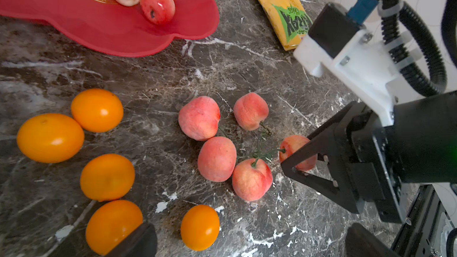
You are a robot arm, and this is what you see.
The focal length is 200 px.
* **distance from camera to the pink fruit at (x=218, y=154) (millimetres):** 180
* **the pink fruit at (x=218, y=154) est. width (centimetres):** 4
